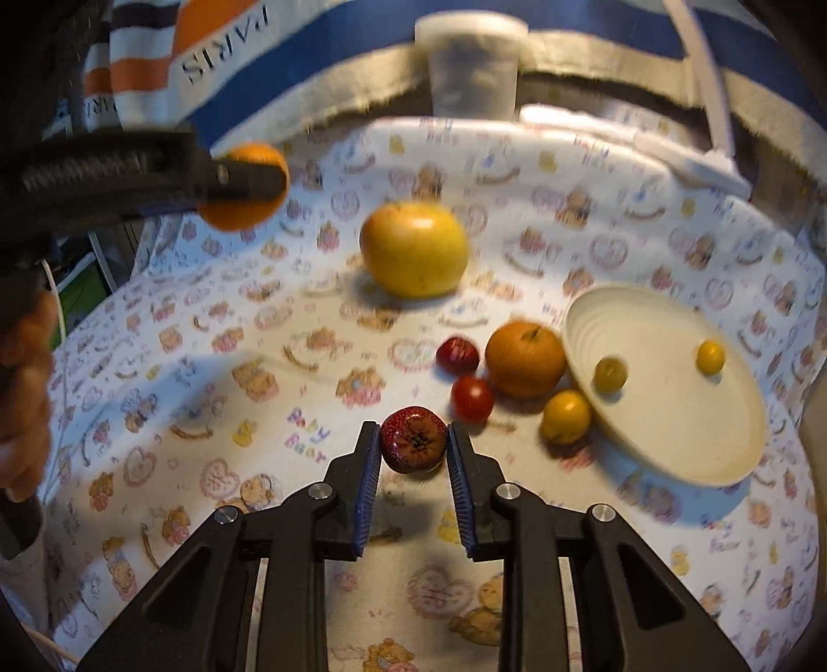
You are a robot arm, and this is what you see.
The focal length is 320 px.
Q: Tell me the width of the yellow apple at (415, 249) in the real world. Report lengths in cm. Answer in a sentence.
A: From the image, the width of the yellow apple at (415, 249) is estimated at 8.6 cm.
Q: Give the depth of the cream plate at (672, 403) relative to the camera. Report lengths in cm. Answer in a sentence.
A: The z-distance from the camera to the cream plate at (672, 403) is 16.7 cm.
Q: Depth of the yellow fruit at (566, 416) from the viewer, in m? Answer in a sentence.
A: From the lens, the yellow fruit at (566, 416) is about 0.150 m away.
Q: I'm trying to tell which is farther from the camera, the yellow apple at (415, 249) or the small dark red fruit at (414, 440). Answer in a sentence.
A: Between the yellow apple at (415, 249) and the small dark red fruit at (414, 440), the more distant from the lens is the yellow apple.
